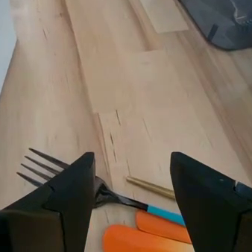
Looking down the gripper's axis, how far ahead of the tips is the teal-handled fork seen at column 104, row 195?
Approx. 5.1 cm.
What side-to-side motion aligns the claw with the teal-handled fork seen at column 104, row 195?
Left: 1.8 cm.
